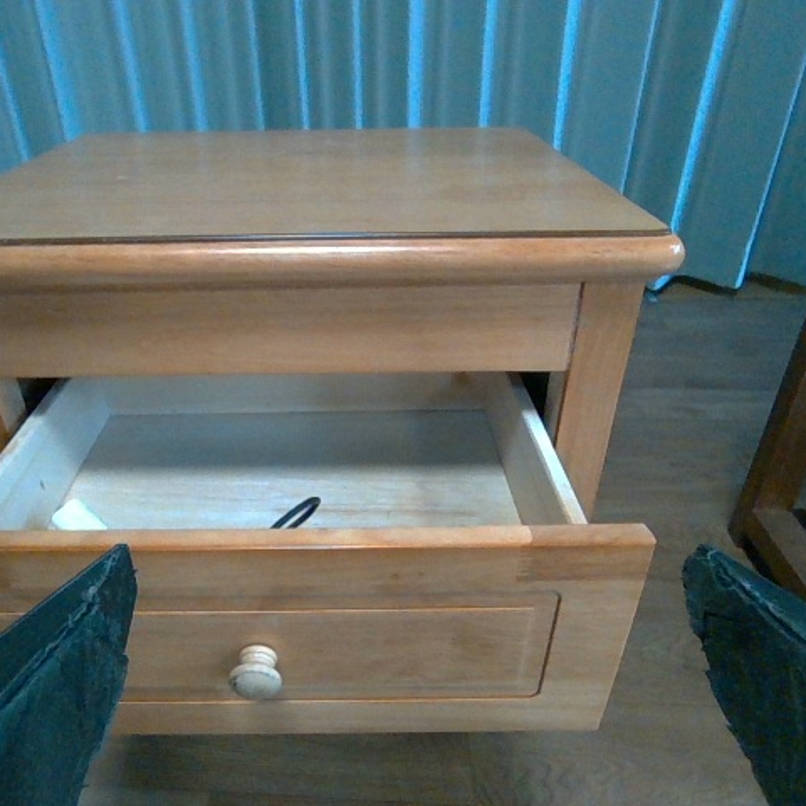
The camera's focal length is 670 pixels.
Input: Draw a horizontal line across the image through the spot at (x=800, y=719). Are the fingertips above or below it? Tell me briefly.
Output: In the image, the fingertips are above the spot at (x=800, y=719).
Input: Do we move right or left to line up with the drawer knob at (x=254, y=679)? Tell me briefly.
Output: Left, that's it.
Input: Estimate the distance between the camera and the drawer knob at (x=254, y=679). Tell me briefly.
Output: The drawer knob at (x=254, y=679) sits about 32.3cm away.
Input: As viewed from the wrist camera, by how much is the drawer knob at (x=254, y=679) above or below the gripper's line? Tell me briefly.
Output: It's 20.5cm down.
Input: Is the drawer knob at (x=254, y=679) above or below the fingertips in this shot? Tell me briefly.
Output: In the shot, the drawer knob at (x=254, y=679) is below the fingertips.
